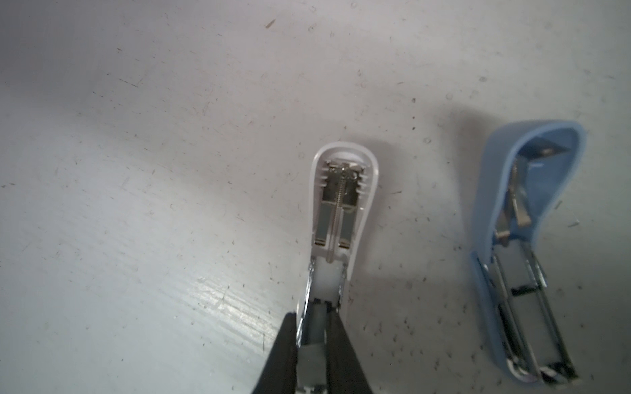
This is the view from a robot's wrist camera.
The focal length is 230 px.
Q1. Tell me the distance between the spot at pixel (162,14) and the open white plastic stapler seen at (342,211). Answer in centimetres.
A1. Around 18 centimetres

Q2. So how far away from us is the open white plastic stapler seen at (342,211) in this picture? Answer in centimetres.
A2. Around 12 centimetres

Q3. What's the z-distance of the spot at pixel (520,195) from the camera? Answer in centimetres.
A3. Around 10 centimetres

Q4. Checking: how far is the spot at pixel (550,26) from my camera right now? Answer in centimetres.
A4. Around 14 centimetres

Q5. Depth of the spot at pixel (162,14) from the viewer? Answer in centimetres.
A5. Around 16 centimetres

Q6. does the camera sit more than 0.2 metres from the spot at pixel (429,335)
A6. No

